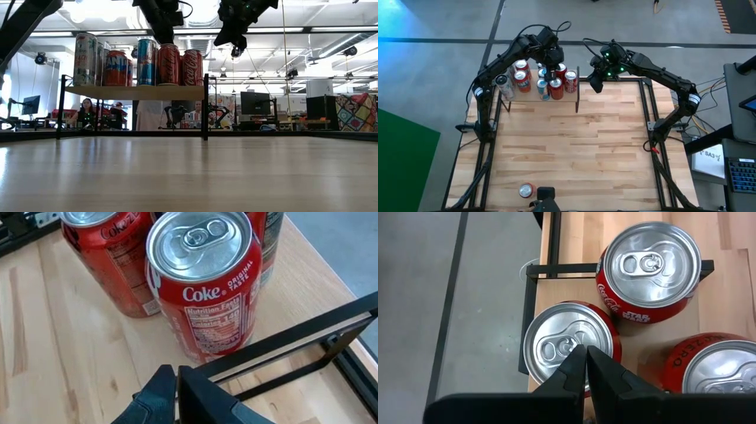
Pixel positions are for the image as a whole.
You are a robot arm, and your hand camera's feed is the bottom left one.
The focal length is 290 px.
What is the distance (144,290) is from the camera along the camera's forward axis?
23.1cm

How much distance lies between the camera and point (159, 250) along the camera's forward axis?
152 mm

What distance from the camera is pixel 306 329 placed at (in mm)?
213

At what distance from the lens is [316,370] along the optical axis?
14.58 inches

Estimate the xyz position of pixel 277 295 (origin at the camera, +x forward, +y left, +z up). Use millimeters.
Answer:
(261, -76, 19)

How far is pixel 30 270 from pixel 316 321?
51.7 centimetres

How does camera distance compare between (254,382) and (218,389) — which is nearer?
(218,389)

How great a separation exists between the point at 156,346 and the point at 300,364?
208 mm

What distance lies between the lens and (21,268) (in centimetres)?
53.5

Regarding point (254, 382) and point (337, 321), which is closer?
point (337, 321)

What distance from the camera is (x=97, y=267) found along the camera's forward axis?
0.643ft

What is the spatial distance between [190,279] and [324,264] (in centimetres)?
17.6

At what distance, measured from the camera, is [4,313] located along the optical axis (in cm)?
49.2

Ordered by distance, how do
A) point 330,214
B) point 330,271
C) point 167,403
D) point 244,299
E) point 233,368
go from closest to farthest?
point 167,403
point 244,299
point 233,368
point 330,271
point 330,214

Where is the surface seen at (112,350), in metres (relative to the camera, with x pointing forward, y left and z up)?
(0.427, 0.118, -0.050)

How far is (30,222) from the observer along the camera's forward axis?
550 millimetres

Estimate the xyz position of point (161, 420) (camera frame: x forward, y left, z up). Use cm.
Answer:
(6.4, 0.6, -2.3)

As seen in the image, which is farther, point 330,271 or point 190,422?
point 330,271

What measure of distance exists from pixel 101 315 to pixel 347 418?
36.4 cm

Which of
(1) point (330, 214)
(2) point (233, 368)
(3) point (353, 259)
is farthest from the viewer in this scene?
(1) point (330, 214)

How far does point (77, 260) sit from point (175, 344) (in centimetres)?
35.7

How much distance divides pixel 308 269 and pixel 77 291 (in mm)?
376

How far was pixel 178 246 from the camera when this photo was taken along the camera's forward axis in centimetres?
15.1
